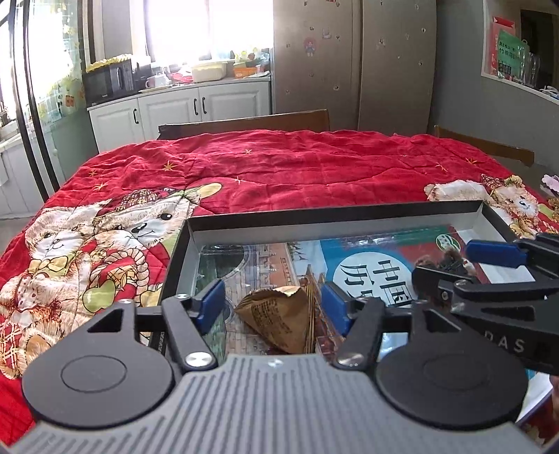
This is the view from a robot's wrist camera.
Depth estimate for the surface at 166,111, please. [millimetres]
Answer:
1517 millimetres
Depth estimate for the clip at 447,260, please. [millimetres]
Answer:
170 millimetres
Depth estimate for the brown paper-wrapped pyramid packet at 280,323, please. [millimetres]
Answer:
144 millimetres
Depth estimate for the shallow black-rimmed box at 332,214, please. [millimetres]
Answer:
226 millimetres
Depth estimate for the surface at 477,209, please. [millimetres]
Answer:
235 millimetres
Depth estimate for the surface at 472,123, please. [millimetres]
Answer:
964 millimetres
